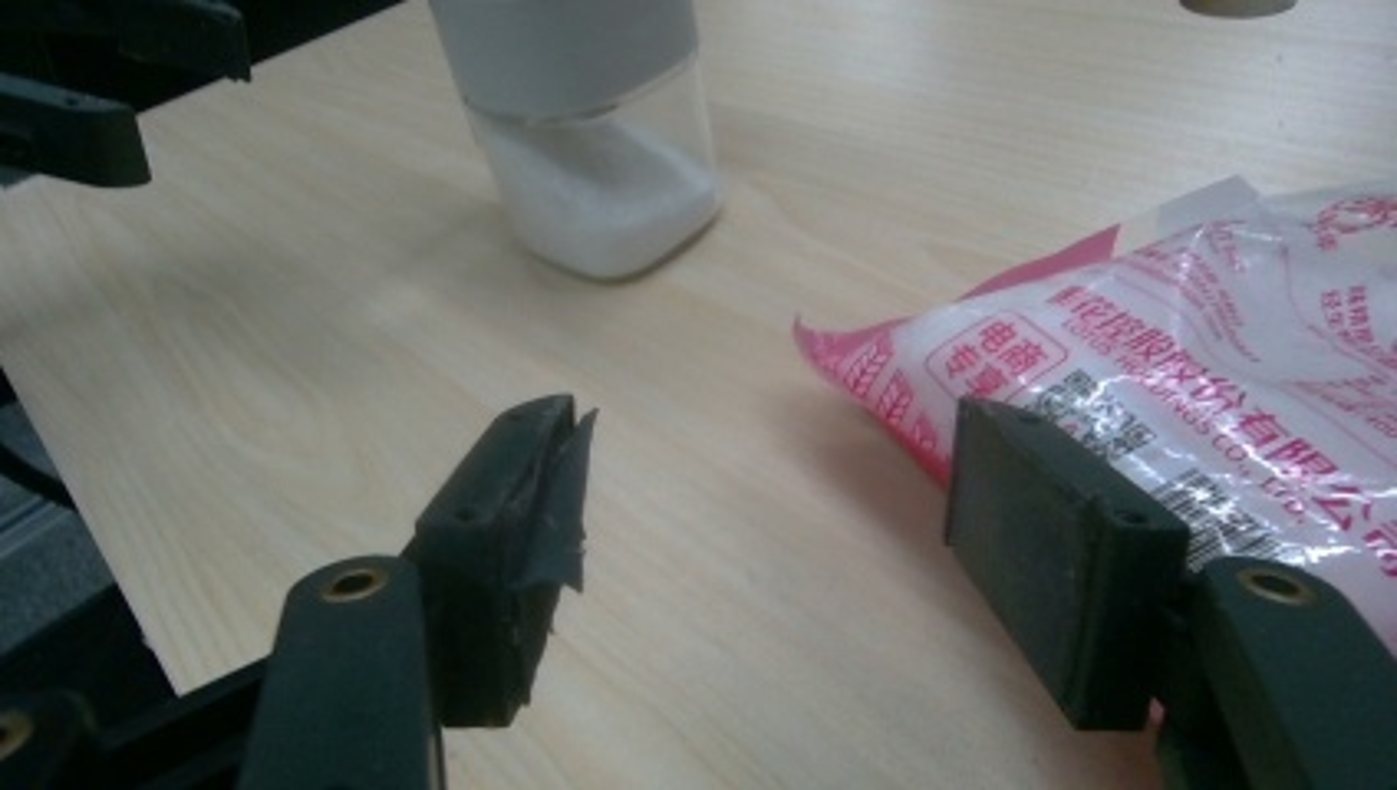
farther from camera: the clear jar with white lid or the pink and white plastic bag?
The clear jar with white lid.
